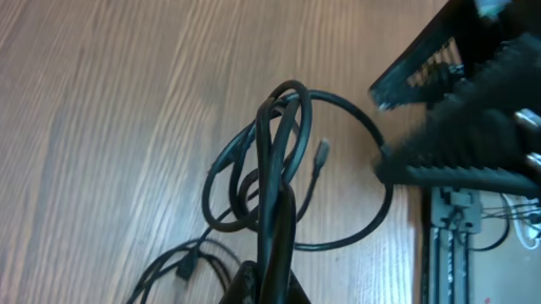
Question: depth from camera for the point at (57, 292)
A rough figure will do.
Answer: About 37 centimeters.

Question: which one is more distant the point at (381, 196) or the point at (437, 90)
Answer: The point at (381, 196).

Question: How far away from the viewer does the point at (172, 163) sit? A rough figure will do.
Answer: About 43 centimeters.

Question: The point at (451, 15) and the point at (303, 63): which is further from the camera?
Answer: The point at (303, 63).

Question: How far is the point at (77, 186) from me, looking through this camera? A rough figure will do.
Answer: About 40 centimeters.

